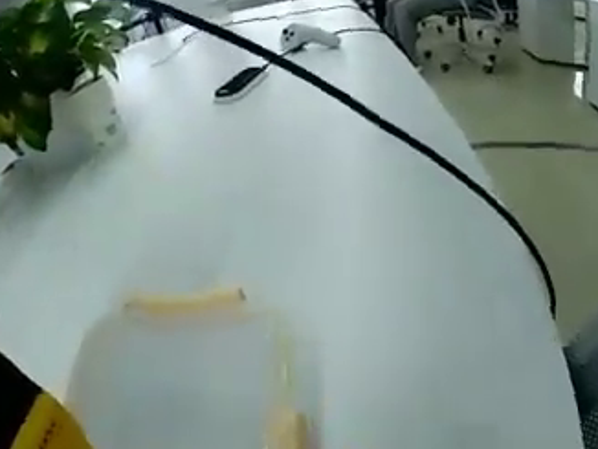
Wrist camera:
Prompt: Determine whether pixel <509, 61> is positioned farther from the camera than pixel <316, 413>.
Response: Yes

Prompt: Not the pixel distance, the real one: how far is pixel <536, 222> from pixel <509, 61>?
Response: Roughly 222.2 cm.

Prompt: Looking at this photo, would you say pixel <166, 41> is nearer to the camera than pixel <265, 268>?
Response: No

